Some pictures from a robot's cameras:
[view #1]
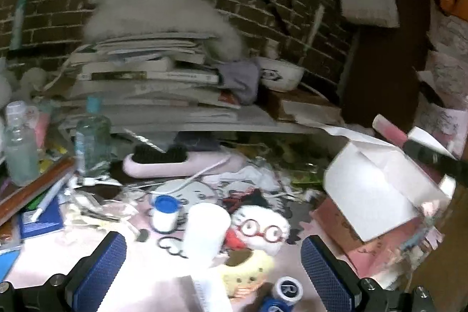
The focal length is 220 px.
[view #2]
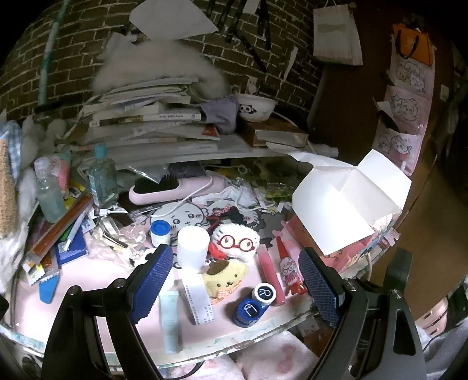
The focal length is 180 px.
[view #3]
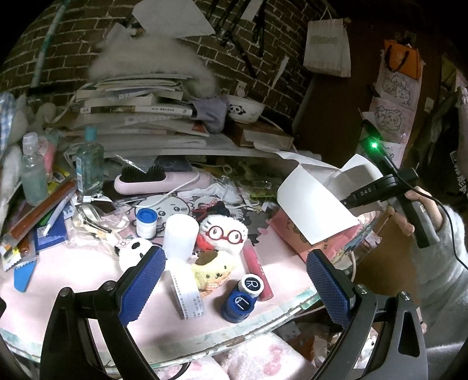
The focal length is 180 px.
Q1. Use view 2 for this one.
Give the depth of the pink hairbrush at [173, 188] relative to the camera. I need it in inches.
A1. 12.4

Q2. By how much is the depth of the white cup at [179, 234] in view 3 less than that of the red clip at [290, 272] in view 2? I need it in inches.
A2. 2.0

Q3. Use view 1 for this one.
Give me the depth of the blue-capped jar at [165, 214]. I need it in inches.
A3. 8.7

